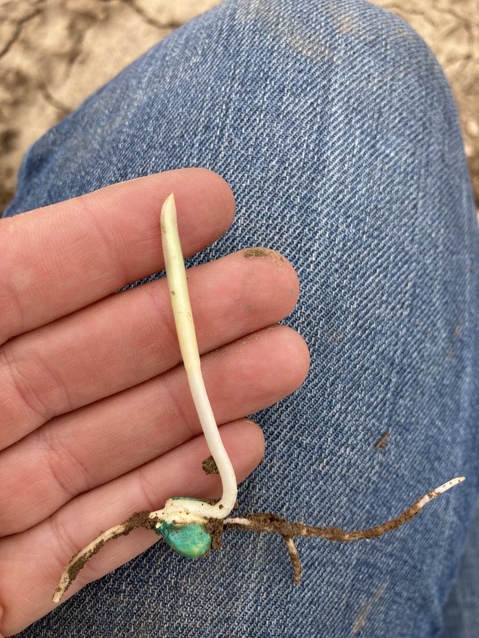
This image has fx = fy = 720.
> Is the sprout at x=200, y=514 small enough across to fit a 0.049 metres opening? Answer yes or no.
no
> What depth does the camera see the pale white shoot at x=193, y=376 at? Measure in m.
0.161
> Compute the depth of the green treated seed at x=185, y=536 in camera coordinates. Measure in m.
0.166
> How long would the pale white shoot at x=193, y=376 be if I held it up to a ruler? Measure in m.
0.073
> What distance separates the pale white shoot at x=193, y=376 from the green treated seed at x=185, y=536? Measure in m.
0.038
